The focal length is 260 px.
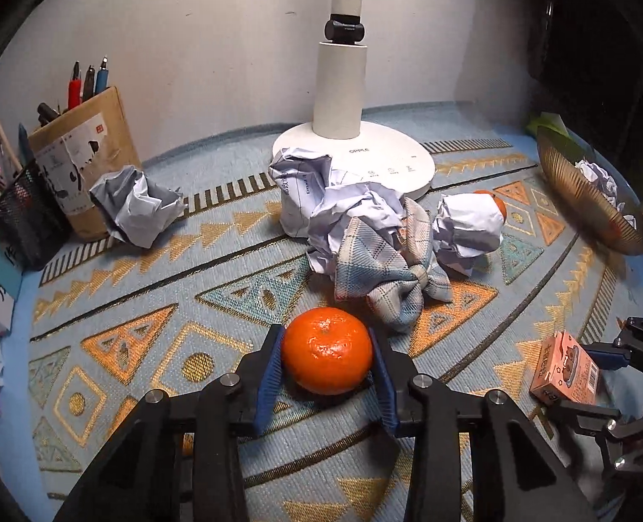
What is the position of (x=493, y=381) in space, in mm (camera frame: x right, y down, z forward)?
(100, 69, 114)

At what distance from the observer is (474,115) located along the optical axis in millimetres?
370

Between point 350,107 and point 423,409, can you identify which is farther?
point 350,107

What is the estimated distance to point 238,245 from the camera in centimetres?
17.2

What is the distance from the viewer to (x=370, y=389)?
0.379 feet

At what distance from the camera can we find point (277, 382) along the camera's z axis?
0.317 ft

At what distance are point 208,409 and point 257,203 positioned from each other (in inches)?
6.56

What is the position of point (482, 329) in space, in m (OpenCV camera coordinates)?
(0.101, 0.043, 0.135)

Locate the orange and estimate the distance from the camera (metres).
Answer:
(328,356), 0.095 metres

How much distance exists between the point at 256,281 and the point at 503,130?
58.1cm

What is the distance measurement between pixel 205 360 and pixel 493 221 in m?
0.184

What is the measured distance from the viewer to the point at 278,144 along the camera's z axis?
0.231m

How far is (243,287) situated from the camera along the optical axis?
15.1cm

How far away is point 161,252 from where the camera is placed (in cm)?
16.5

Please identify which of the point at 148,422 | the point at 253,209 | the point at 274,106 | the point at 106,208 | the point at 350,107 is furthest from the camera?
the point at 274,106

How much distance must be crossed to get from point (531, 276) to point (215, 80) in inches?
13.85

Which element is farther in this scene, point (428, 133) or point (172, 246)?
point (428, 133)

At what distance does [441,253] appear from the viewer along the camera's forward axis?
0.156 metres
